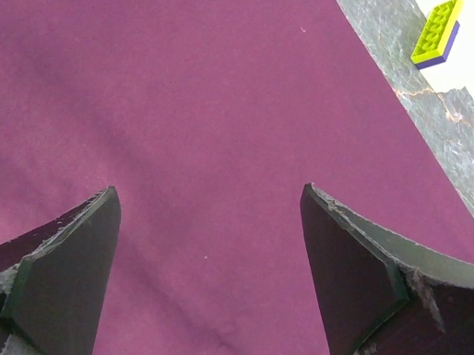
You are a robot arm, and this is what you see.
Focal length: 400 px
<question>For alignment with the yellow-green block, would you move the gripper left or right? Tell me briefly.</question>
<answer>Relative to the gripper, the yellow-green block is on the right.</answer>
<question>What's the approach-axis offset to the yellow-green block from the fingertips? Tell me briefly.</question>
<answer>The approach depth from the fingertips to the yellow-green block is about 301 millimetres.</answer>
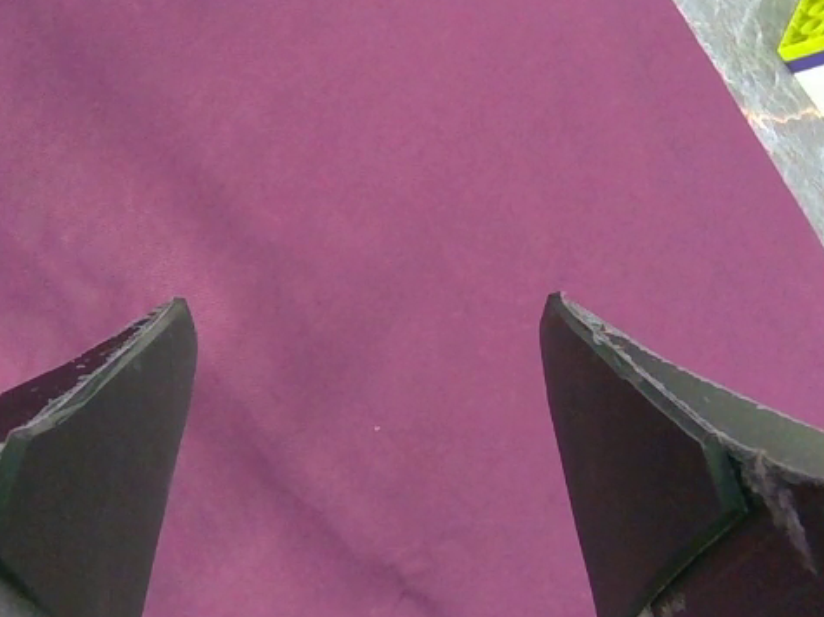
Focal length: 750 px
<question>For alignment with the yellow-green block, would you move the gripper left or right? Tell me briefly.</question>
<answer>Relative to the gripper, the yellow-green block is on the right.</answer>
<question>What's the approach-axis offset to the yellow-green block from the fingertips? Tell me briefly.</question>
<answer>The approach depth from the fingertips to the yellow-green block is about 281 millimetres.</answer>
